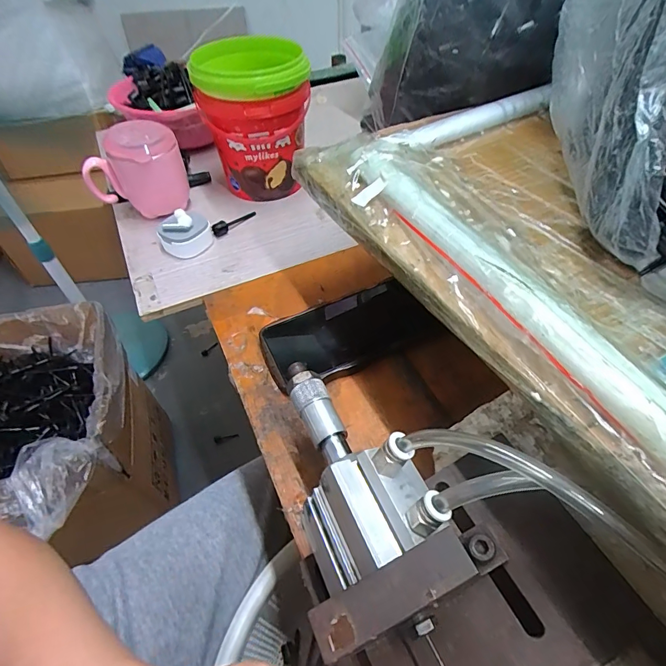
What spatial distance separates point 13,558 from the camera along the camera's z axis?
0.24 m

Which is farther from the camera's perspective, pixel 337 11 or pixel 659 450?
pixel 337 11

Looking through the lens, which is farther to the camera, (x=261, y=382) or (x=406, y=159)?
(x=261, y=382)

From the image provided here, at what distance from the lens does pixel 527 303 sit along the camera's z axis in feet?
0.63

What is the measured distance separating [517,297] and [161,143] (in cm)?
43.3

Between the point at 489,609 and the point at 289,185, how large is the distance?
483 mm

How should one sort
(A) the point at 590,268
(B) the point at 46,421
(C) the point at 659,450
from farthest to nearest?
1. (B) the point at 46,421
2. (A) the point at 590,268
3. (C) the point at 659,450

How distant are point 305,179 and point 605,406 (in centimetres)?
25.9

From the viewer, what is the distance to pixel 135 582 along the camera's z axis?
36.9cm

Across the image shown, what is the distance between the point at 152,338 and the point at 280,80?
1062 millimetres

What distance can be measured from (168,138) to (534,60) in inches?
15.21

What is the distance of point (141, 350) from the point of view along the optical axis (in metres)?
1.29

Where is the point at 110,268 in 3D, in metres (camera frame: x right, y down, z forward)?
(-0.781, -0.227, 1.424)

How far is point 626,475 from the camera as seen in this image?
152mm

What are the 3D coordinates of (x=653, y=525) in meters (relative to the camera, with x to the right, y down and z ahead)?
(0.117, 0.070, 0.148)

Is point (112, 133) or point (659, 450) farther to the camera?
point (112, 133)

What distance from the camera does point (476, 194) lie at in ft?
0.92

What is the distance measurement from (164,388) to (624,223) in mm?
1211

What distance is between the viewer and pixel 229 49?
1.614ft

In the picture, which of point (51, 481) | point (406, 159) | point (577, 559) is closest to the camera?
point (577, 559)

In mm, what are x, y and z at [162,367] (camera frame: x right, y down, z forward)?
(-529, 106, 1254)

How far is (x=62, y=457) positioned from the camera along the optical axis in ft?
1.91

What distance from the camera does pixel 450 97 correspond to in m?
0.39
